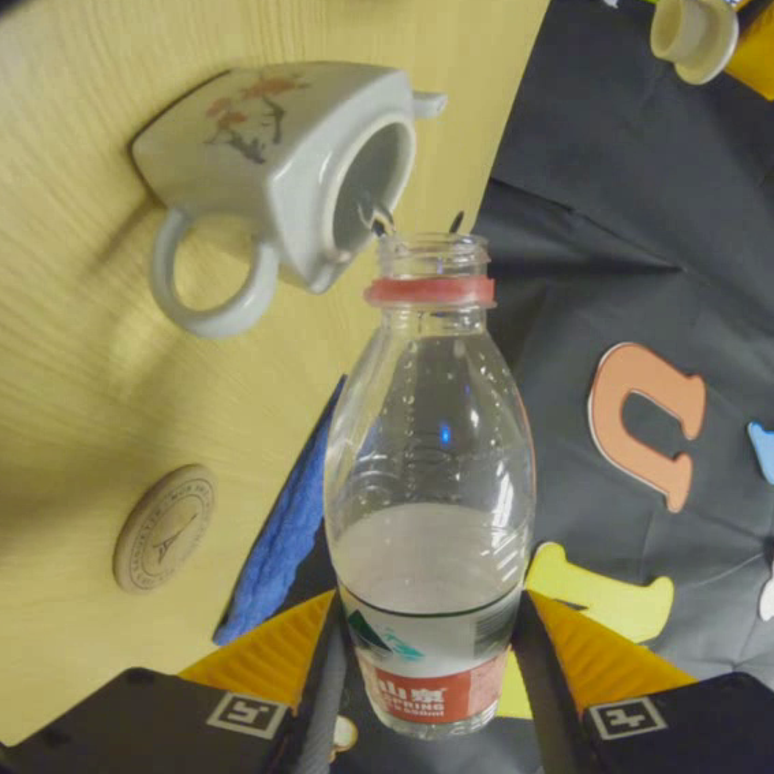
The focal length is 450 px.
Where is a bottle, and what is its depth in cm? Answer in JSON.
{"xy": [427, 467], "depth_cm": 9.6}
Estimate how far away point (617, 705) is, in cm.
6.7
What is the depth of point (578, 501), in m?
0.69
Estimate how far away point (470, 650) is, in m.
0.11
